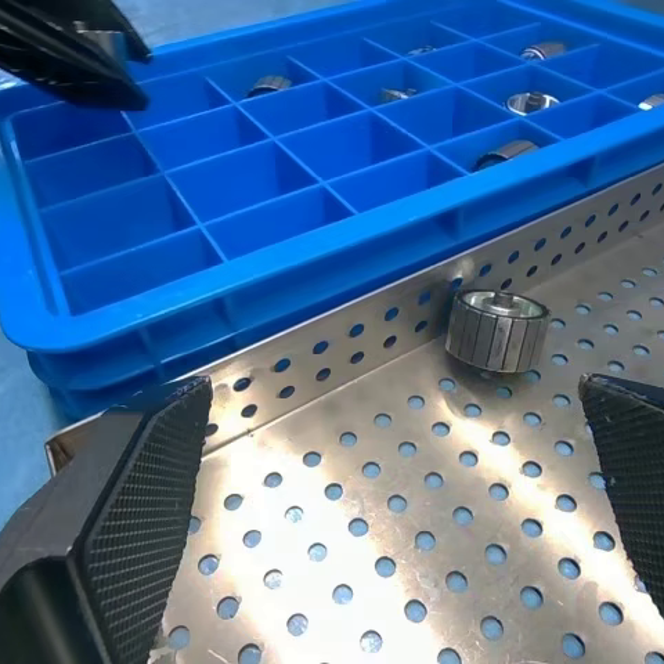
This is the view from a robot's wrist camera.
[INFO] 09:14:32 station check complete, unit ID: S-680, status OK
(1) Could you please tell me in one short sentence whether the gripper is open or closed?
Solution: The gripper is open.
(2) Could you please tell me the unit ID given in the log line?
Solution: S-680
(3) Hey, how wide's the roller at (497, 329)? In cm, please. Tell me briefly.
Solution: 4 centimetres or so.
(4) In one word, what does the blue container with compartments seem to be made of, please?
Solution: Plastic
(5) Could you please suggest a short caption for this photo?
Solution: Ridged cylinder beside a blue divided bin
